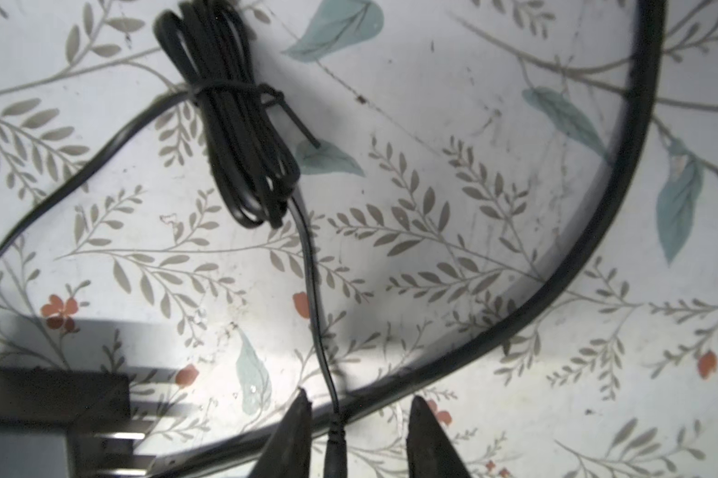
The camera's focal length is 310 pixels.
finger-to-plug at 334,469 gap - 2 cm
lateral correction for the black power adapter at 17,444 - left: 10 cm
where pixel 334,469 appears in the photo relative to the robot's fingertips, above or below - below
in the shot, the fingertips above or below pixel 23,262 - below
